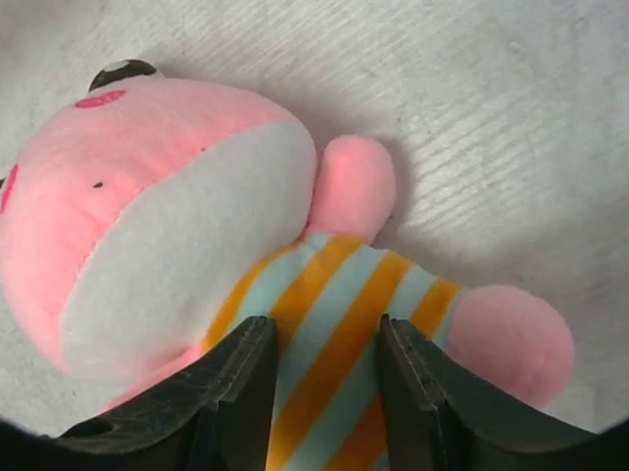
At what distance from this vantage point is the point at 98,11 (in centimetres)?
24.3

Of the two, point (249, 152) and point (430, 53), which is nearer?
point (249, 152)

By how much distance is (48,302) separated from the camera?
15.7cm

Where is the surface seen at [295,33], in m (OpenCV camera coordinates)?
(-0.007, -0.075, 0.205)

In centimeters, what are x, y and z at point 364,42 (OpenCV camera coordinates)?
(1.8, -6.8, 19.4)

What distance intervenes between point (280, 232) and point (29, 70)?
0.180 meters

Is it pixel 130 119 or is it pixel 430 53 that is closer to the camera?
pixel 130 119

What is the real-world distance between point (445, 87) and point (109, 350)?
136mm

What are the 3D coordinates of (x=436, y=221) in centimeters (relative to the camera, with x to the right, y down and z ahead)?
(4.3, -0.5, 19.0)

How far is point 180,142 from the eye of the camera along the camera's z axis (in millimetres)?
155

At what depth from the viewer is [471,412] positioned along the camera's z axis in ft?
0.261

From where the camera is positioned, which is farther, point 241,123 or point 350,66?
point 350,66

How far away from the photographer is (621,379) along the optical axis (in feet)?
0.559

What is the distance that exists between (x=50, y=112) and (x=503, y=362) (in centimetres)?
23.3

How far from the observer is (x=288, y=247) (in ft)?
0.543

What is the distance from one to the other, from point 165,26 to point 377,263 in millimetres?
142

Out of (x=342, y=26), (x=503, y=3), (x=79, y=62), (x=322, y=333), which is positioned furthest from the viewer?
(x=79, y=62)

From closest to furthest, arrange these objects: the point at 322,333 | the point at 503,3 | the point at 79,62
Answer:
the point at 322,333 → the point at 503,3 → the point at 79,62

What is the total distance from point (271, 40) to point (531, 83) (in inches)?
3.80

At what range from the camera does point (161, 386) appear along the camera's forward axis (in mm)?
94

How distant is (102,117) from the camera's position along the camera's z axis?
0.164m

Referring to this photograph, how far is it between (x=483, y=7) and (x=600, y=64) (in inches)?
1.61

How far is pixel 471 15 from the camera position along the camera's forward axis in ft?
0.584
